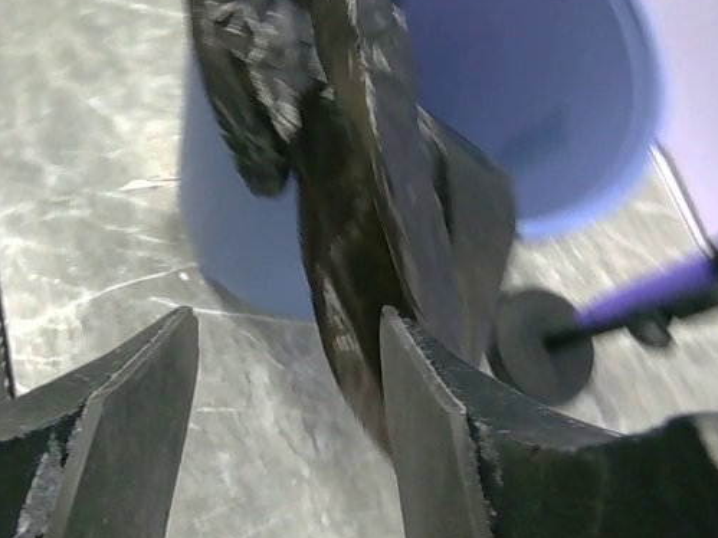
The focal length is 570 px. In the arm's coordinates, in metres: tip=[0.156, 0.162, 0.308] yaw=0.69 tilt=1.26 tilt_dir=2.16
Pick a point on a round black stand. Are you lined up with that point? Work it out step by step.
Round black stand: pixel (547, 374)
Spot straight below the gripper: (192, 418)
Error right in the picture ≈ 0.308 m
Error up in the picture ≈ 0.044 m
Picture right, in the arm's axes = (cos(yaw), sin(yaw)) = (cos(0.69), sin(0.69)) = (0.771, 0.637)
Picture up, in the arm's axes = (-sin(yaw), cos(yaw)) = (-0.637, 0.771)
Move = error right · picture right + error up · picture up = 0.308 · (0.771, 0.637) + 0.044 · (-0.637, 0.771) = (0.209, 0.230) m
Target = tip + move = (0.156, 0.162) + (0.209, 0.230) = (0.365, 0.392) m
Length of the move = √(0.209² + 0.230²) = 0.311 m
Lined up (within 0.02 m)? 0.311 ≥ 0.02, so no
